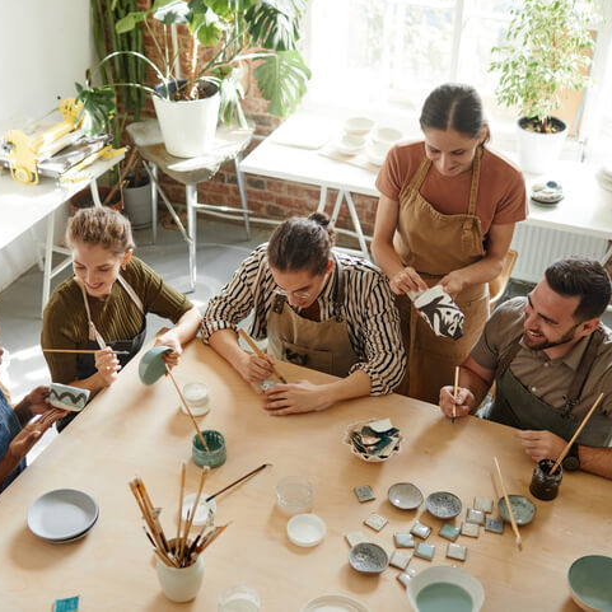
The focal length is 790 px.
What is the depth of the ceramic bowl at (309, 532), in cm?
197.5
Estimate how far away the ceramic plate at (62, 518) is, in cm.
202.5
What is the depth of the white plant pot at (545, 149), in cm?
387.5
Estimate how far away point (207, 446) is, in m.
2.180
